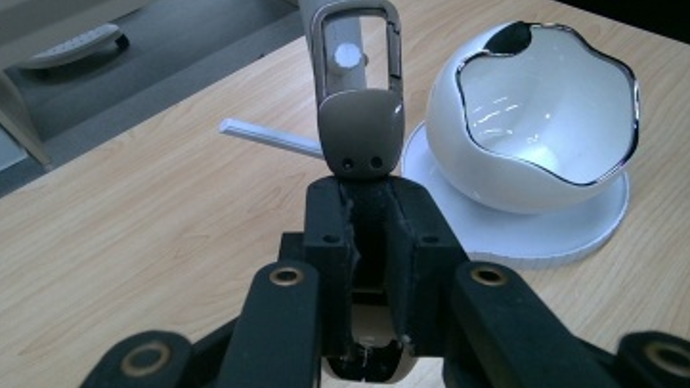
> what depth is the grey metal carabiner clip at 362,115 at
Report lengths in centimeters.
10.1
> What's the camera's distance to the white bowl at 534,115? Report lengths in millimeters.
325
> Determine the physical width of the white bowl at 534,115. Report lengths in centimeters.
13.4
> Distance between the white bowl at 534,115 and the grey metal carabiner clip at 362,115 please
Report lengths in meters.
0.276
